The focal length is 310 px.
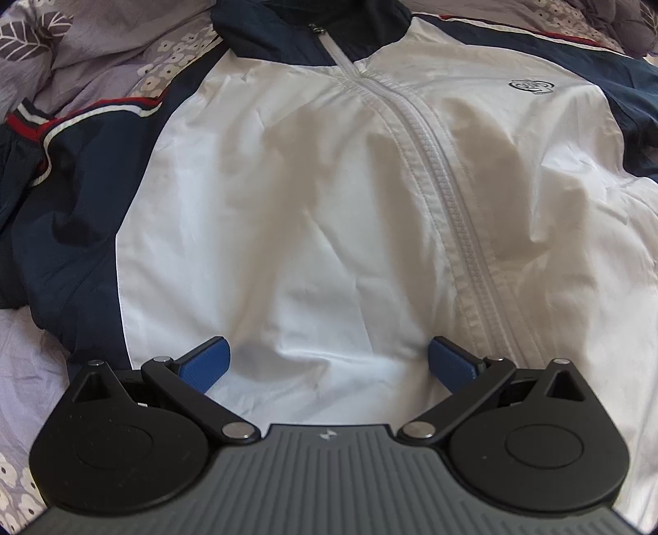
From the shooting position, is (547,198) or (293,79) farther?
(293,79)

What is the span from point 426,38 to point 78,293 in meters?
0.366

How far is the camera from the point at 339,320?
13.8cm

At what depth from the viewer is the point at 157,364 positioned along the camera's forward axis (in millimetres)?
87

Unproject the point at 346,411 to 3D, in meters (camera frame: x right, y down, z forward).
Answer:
(0.006, 0.061, 0.120)

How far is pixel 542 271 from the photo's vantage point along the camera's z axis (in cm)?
11.4

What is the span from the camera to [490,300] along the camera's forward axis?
12.2 centimetres

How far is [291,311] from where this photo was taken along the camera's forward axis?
0.466 ft

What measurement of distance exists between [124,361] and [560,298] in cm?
22.2

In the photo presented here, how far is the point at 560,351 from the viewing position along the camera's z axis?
96mm

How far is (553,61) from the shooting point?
0.682 feet

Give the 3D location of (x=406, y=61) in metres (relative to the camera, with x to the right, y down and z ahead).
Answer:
(0.064, -0.176, 0.217)

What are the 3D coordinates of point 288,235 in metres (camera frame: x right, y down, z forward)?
(-0.022, -0.016, 0.157)

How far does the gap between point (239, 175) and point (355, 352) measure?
4.77 inches

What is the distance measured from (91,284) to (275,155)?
0.497 feet

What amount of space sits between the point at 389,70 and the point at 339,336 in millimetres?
211

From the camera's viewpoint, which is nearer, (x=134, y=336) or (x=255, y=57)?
(x=134, y=336)

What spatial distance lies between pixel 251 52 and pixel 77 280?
0.775 ft

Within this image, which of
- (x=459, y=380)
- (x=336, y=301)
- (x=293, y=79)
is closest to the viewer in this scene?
(x=459, y=380)

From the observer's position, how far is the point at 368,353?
0.434 ft

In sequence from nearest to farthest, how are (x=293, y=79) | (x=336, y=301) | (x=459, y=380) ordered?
(x=459, y=380)
(x=336, y=301)
(x=293, y=79)

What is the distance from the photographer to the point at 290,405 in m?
0.123

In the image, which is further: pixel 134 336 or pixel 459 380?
pixel 134 336
